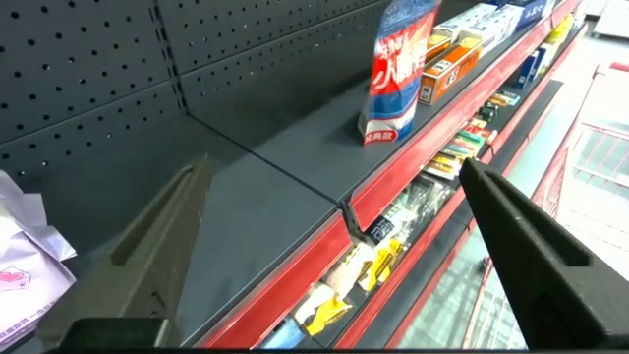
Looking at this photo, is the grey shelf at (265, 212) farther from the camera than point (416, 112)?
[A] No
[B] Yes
[A]
